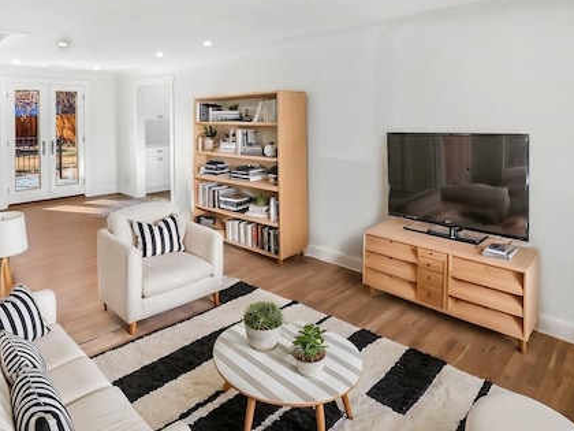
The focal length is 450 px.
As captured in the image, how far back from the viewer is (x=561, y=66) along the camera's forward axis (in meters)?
3.19

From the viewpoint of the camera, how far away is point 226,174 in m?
5.30

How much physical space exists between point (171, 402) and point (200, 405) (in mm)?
157

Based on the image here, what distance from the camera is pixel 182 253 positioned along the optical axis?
3613mm

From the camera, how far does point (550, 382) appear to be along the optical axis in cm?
274

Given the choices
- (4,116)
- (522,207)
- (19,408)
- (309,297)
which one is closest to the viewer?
(19,408)

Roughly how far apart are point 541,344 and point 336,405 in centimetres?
172

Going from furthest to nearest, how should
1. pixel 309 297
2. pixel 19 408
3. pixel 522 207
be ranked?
1. pixel 309 297
2. pixel 522 207
3. pixel 19 408

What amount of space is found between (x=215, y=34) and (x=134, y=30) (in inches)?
30.6

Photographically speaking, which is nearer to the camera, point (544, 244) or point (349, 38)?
point (544, 244)

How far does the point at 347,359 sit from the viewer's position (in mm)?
2206

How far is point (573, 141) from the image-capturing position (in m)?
3.17

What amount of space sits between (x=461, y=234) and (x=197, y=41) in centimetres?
329

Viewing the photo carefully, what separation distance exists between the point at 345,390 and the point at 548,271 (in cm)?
213

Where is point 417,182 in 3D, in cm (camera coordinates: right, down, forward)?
(106, -26, 381)

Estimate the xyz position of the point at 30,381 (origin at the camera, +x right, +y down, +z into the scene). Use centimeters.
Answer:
(-84, 54, 137)

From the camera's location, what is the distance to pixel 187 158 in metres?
6.48

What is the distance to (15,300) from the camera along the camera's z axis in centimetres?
215

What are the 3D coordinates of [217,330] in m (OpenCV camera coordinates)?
(-0.50, 0.82, 3.13)

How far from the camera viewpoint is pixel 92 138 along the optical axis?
8.04 meters

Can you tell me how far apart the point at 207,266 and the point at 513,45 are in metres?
2.74

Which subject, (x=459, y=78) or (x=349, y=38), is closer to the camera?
(x=459, y=78)

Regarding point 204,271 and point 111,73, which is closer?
point 204,271
